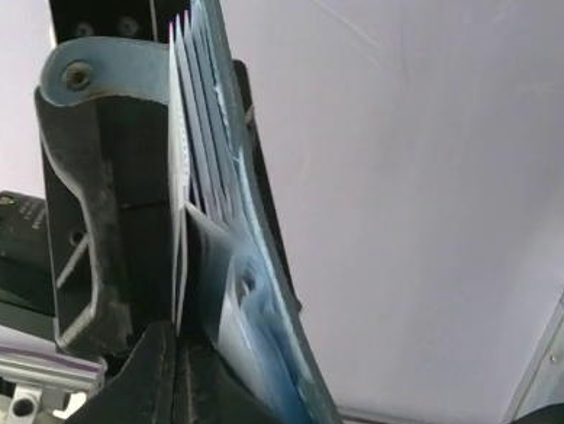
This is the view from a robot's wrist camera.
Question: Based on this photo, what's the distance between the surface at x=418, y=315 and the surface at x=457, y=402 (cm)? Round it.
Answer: 14 cm

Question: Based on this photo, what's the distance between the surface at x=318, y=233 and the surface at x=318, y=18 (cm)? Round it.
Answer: 21 cm

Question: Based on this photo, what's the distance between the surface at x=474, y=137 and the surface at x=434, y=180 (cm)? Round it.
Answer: 5 cm

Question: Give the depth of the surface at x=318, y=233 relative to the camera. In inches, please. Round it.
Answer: 26 in

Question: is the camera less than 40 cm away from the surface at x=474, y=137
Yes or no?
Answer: no

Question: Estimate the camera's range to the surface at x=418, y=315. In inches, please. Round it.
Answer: 28 in

